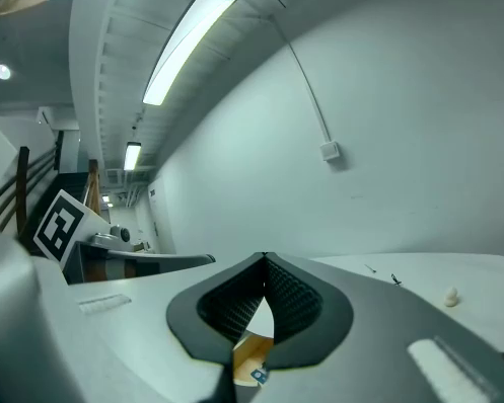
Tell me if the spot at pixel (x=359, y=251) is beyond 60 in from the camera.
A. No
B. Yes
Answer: A
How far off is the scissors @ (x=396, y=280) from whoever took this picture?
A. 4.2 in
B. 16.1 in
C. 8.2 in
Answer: B
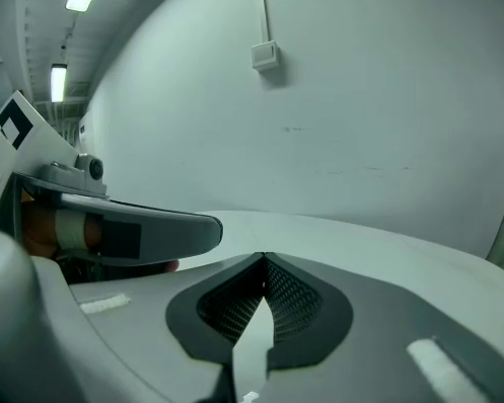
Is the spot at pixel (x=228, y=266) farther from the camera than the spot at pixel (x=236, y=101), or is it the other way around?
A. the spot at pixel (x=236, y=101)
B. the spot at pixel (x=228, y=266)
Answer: A
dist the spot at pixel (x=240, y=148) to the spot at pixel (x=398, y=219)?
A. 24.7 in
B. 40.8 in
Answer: A
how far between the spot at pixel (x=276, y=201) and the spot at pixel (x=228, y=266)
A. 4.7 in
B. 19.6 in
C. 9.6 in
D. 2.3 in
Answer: B
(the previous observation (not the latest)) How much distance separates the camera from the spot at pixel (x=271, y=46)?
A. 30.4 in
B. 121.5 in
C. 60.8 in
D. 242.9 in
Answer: A
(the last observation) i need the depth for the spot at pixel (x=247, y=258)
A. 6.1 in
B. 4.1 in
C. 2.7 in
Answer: B
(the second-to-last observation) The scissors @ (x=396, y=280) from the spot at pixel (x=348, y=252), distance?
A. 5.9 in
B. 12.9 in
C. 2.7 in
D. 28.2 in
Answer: B
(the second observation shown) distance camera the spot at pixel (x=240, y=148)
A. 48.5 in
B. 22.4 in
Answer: B
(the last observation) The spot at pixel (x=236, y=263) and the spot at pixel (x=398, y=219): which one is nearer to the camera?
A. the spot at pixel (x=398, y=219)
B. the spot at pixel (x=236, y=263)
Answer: B
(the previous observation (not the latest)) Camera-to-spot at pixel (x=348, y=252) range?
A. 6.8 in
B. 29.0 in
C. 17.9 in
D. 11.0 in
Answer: B
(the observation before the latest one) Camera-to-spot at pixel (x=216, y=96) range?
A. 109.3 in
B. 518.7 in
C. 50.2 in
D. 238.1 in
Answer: C
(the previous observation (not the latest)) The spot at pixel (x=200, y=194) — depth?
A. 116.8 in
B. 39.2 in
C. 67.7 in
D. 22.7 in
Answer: C
